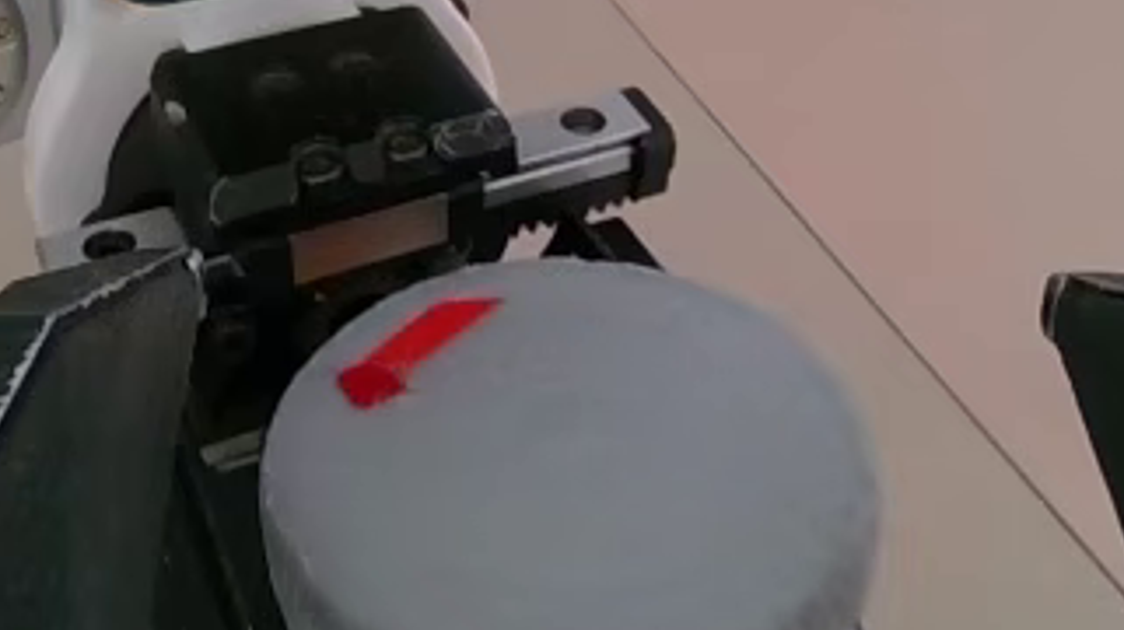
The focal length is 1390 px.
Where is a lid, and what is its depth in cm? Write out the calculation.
Location: (576, 516)
Edge pixels: (264, 519), (877, 519)
Apparent span = 877 - 264 = 613 px
Actual span ≈ 4.7 cm
Distance = focal length · actual span / apparent span = 1390 · 4.7 / 613 = 10.7 cm
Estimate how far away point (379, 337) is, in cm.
13.0
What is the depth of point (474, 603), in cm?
9.8
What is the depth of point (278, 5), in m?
0.18
